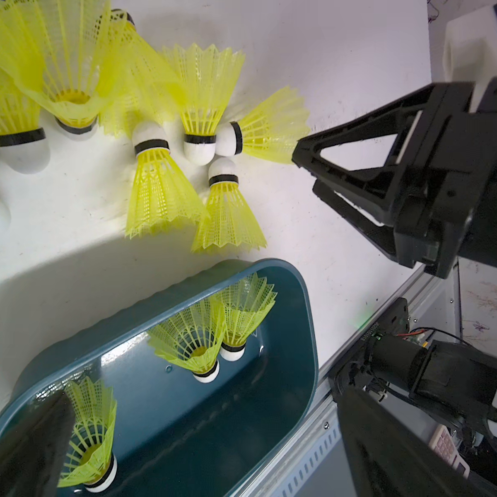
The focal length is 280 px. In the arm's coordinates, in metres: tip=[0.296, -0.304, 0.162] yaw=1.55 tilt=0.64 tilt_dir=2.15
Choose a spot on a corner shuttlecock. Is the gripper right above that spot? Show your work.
Corner shuttlecock: pixel (229, 226)
Where the gripper would land: (133, 316)
Error right in the picture: about 0.080 m
Error up in the picture: about 0.048 m
Picture right, in the arm's axes = (cos(yaw), sin(yaw)) = (cos(1.55), sin(1.55)) = (0.021, 1.000)
Picture up, in the arm's axes = (-sin(yaw), cos(yaw)) = (-1.000, 0.021)
Move = error right * picture right + error up * picture up = 0.080 * (0.021, 1.000) + 0.048 * (-1.000, 0.021) = (-0.046, 0.081) m
Target = tip + move = (0.296, -0.304) + (-0.046, 0.081) = (0.250, -0.223) m
Distance to move = sqrt((-0.046)^2 + 0.081^2) = 0.093 m
Lined up (within 0.02 m)? 0.093 >= 0.02, so no
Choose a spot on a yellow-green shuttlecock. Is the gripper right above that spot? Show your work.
Yellow-green shuttlecock: pixel (265, 135)
Where the gripper would land: (133, 316)
Error right in the picture: about 0.129 m
Error up in the picture: about 0.121 m
Picture right, in the arm's axes = (cos(yaw), sin(yaw)) = (cos(1.55), sin(1.55)) = (0.021, 1.000)
Picture up, in the arm's axes = (-sin(yaw), cos(yaw)) = (-1.000, 0.021)
Move = error right * picture right + error up * picture up = 0.129 * (0.021, 1.000) + 0.121 * (-1.000, 0.021) = (-0.118, 0.132) m
Target = tip + move = (0.296, -0.304) + (-0.118, 0.132) = (0.178, -0.172) m
Distance to move = sqrt((-0.118)^2 + 0.132^2) = 0.177 m
Lined up (within 0.02 m)? 0.177 >= 0.02, so no
